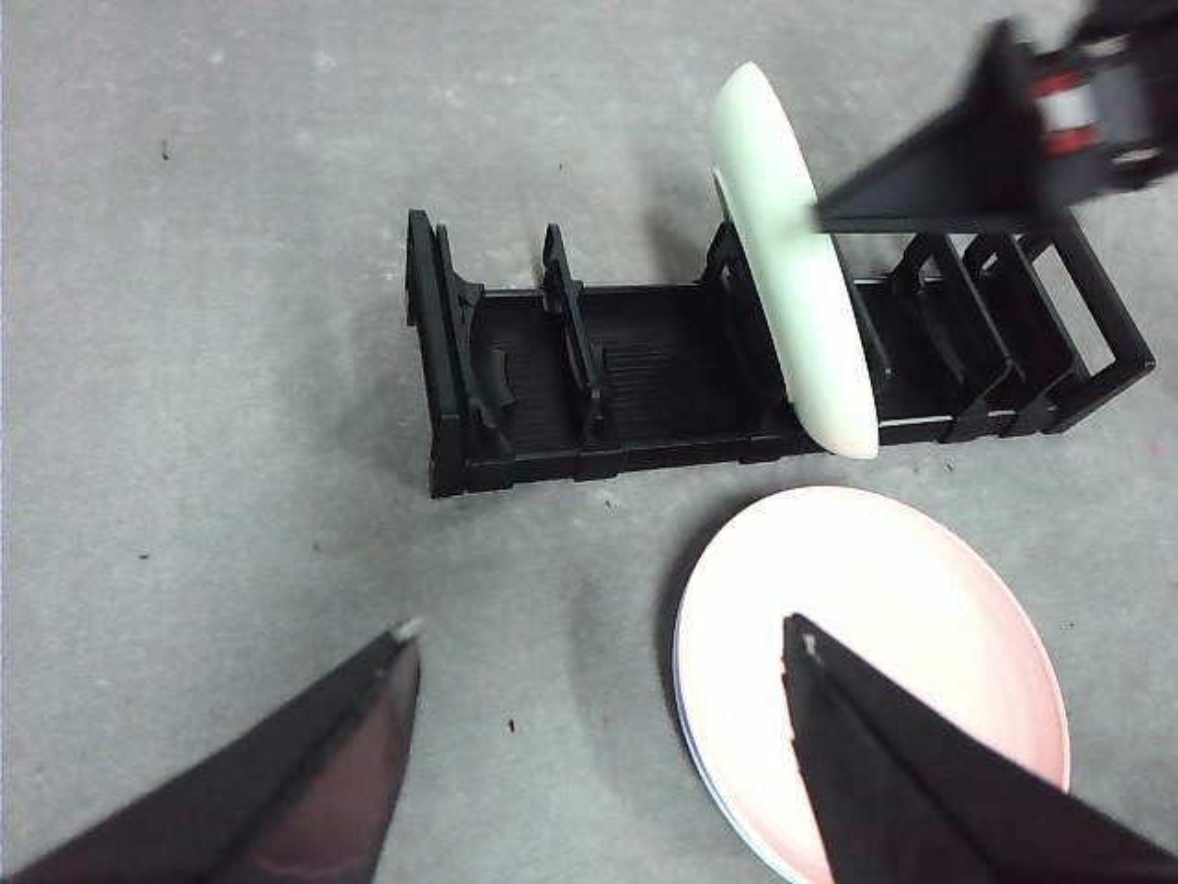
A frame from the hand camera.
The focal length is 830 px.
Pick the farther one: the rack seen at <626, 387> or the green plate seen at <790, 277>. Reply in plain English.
Checking the rack seen at <626, 387> against the green plate seen at <790, 277>, the farther from the camera turns out to be the rack.
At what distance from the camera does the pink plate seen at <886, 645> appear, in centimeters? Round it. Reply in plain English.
The range from the camera to the pink plate seen at <886, 645> is 44 centimeters.
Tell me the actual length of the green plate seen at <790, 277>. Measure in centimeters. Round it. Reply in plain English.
The longest visible dimension of the green plate seen at <790, 277> is 18 centimeters.
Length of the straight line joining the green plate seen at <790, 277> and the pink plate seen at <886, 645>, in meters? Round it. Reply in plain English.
The distance of the green plate seen at <790, 277> from the pink plate seen at <886, 645> is about 0.21 meters.
